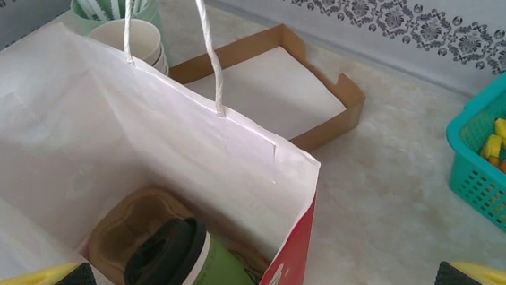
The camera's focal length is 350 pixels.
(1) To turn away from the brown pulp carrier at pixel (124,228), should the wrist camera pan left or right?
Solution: right
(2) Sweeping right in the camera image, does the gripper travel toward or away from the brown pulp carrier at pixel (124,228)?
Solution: away from
